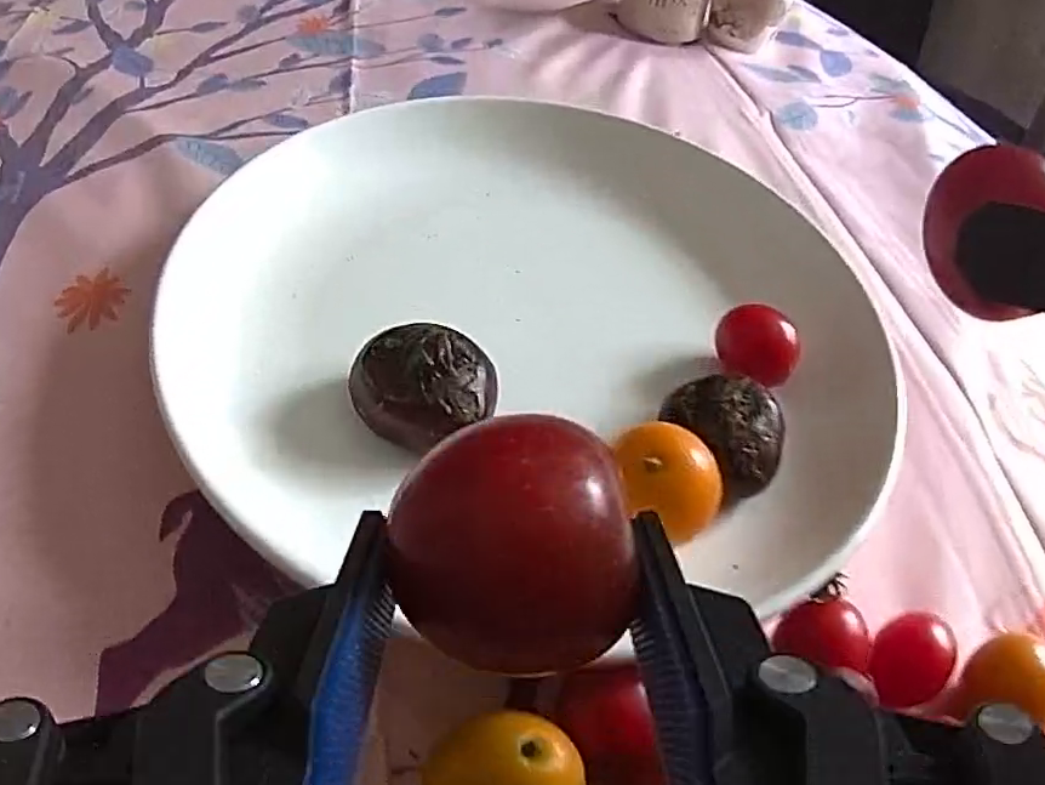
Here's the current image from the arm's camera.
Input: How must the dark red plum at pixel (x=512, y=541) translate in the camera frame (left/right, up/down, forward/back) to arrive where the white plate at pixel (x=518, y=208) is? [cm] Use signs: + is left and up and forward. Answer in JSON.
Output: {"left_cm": -0.4, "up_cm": 8.8, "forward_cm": 22.4}
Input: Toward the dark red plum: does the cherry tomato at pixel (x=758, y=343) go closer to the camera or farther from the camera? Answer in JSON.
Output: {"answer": "closer"}
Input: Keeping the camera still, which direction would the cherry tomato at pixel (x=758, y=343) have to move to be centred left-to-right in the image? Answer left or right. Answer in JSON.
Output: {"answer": "left"}
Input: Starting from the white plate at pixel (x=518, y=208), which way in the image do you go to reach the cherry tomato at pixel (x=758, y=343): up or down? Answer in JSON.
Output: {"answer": "down"}
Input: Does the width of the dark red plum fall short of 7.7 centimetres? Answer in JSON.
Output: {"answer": true}
